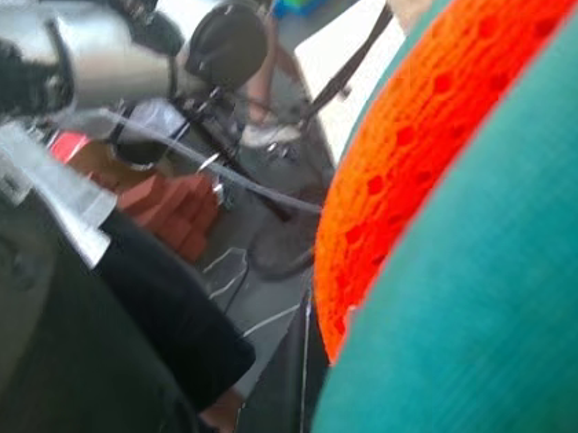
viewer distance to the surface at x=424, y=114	6 cm
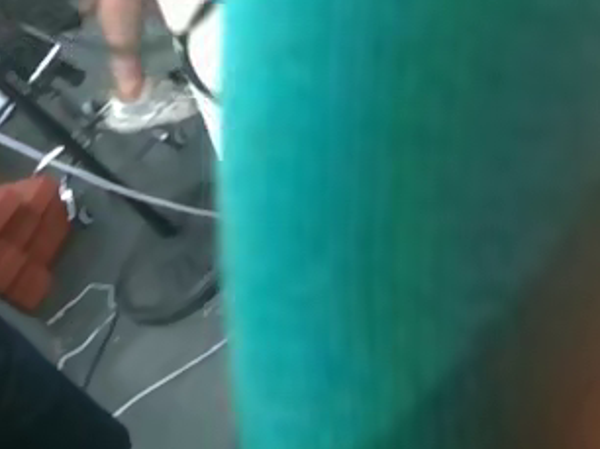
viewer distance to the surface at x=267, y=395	5 cm
